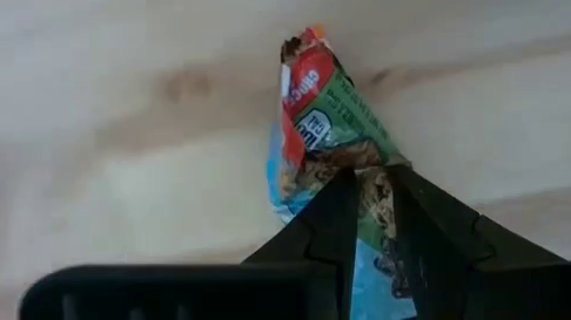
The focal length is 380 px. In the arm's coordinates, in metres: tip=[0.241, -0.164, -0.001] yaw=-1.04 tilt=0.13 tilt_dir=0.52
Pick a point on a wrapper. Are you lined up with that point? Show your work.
Wrapper: at (369, 191)
Going straight down, the gripper lands at: (372, 179)
Offset right in the picture ≈ -0.002 m
Offset up in the picture ≈ 0.001 m
Picture right, in the arm's axes = (cos(yaw), sin(yaw)) = (cos(-1.04), sin(-1.04)) = (0.506, -0.862)
Picture up, in the arm's axes = (-sin(yaw), cos(yaw)) = (0.862, 0.506)
Move = offset right × picture right + offset up × picture up = -0.002 × (0.506, -0.862) + 0.001 × (0.862, 0.506) = (0.000, 0.002) m
Target = tip + move = (0.241, -0.164) + (0.000, 0.002) = (0.241, -0.162) m
Length of the move = √(0.000² + 0.002²) = 0.002 m
Lined up (within 0.02 m)? 0.002 < 0.02, so yes
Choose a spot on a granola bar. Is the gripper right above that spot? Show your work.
Granola bar: at (322, 127)
Going straight down, the gripper lands at: (372, 179)
Offset right in the picture ≈ -0.014 m
Offset up in the picture ≈ 0.018 m
Picture right, in the arm's axes = (cos(yaw), sin(yaw)) = (cos(-1.04), sin(-1.04)) = (0.506, -0.862)
Picture up, in the arm's axes = (-sin(yaw), cos(yaw)) = (0.862, 0.506)
Move = offset right × picture right + offset up × picture up = -0.014 × (0.506, -0.862) + 0.018 × (0.862, 0.506) = (0.008, 0.021) m
Target = tip + move = (0.241, -0.164) + (0.008, 0.021) = (0.249, -0.143) m
Length of the move = √(0.008² + 0.021²) = 0.022 m
Lined up (within 0.02 m)? 0.022 ≥ 0.02, so no
